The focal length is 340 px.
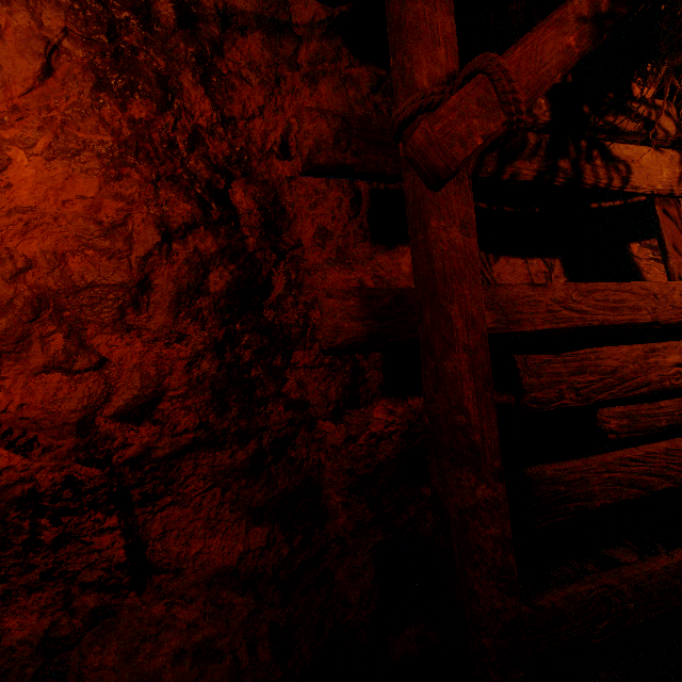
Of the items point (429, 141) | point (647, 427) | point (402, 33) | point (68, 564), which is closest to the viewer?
point (429, 141)

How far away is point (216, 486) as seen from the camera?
4.96ft

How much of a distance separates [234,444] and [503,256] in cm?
183

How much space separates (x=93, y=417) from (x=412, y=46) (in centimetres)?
185

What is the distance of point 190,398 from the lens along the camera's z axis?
1.49 metres

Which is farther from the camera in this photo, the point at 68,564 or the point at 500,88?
the point at 68,564

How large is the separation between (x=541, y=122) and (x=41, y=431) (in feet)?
8.22

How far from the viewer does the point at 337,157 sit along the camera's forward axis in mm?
1317

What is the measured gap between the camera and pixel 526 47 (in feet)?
3.78

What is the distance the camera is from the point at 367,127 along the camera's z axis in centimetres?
136

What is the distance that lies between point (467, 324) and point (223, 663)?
174 centimetres

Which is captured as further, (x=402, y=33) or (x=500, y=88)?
(x=402, y=33)

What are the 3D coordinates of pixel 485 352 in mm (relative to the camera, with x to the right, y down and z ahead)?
(507, 39, 1197)

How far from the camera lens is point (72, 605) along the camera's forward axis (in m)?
1.43

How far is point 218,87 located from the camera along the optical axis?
5.42 feet

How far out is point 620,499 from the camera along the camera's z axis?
5.15 feet

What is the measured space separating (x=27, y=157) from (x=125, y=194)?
1.28 ft

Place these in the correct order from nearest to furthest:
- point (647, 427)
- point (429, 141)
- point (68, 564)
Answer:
1. point (429, 141)
2. point (68, 564)
3. point (647, 427)

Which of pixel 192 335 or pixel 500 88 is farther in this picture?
pixel 192 335

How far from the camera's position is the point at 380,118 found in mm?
1376

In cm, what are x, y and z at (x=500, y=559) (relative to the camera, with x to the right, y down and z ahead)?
(54, 75, 117)

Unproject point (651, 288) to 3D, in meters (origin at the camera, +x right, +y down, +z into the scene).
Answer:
(1.54, -0.26, 1.69)

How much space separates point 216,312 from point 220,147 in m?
0.81
